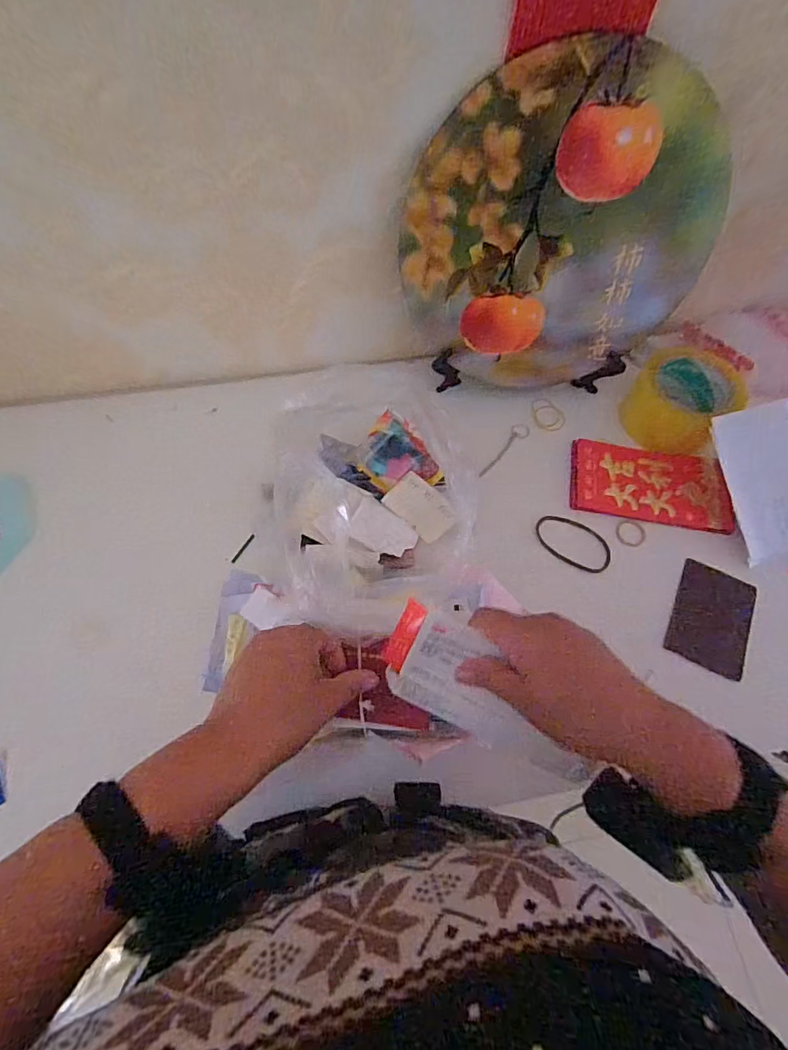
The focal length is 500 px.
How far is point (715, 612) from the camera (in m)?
0.466
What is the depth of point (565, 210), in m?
0.455
